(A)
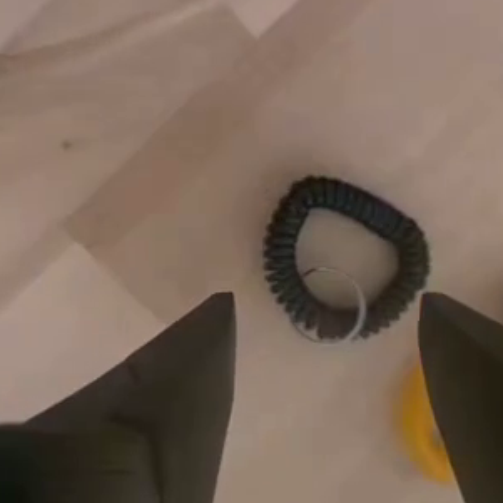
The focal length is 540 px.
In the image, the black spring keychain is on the right.
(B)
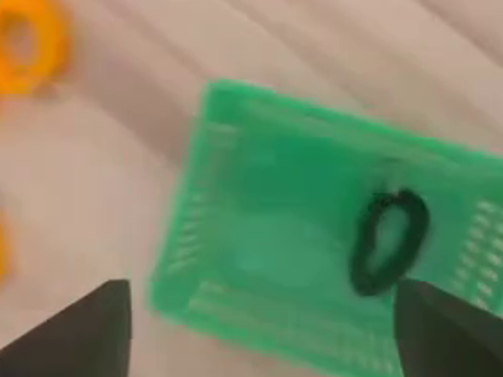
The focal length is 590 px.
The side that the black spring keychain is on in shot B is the right.
